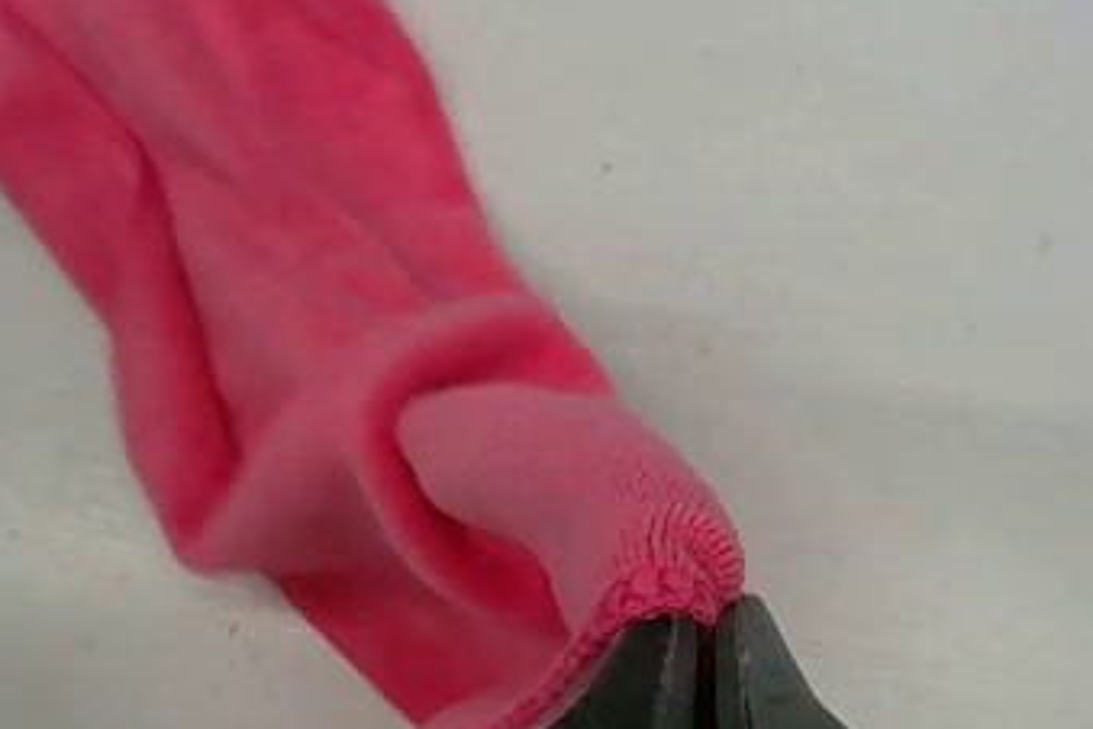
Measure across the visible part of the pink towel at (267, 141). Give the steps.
Actual size ≈ 13.4 cm
Opposite edges: (69, 273), (410, 47)
Size in pixels = √((410 - 69)² + (273 - 47)²) = 409 px
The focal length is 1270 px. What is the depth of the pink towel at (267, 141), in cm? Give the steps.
Depth = focal length × actual size / size in pixels = 1270 × 13.4 / 409 = 41.6 cm
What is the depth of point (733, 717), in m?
0.11
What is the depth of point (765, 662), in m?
0.12
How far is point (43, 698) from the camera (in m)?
0.38
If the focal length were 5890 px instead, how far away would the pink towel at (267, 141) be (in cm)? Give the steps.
Depth = focal length × actual size / size in pixels = 5890 × 13.4 / 409 = 193.0 cm
